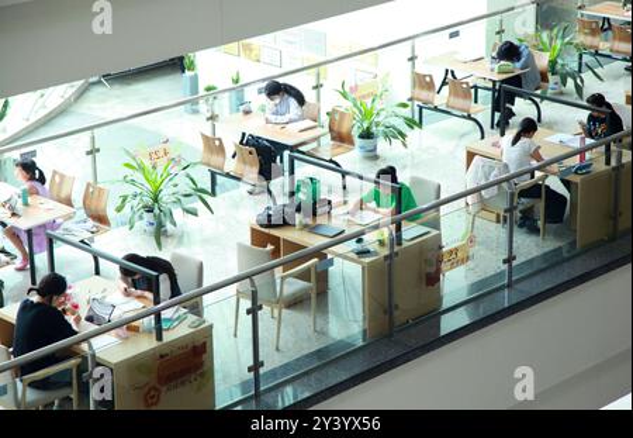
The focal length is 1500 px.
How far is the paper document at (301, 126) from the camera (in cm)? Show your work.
Opposite edges: (287, 129), (317, 122)
Actual span: about 27.3 cm
Span in pixels = sqrt((317 - 287)^2 + (129 - 122)^2) = 31 px
Distance from the camera = focal length * actual span / span in pixels = 1500 * 27.3 / 31 = 1321.0 cm
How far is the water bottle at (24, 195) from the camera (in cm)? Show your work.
Opposite edges: (24, 187), (24, 206)
Actual span: about 14.7 cm
Span in pixels = 206 - 187 = 19 px
Distance from the camera = focal length * actual span / span in pixels = 1500 * 14.7 / 19 = 1160.5 cm
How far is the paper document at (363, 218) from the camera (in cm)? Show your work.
Opposite edges: (349, 217), (382, 217)
Actual span: about 23.5 cm
Span in pixels = 382 - 349 = 33 px
Distance from the camera = focal length * actual span / span in pixels = 1500 * 23.5 / 33 = 1068.2 cm
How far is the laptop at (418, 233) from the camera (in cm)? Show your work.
Opposite edges: (402, 238), (430, 228)
Actual span: about 18.8 cm
Span in pixels = sqrt((430 - 402)^2 + (238 - 228)^2) = 30 px
Distance from the camera = focal length * actual span / span in pixels = 1500 * 18.8 / 30 = 940.0 cm
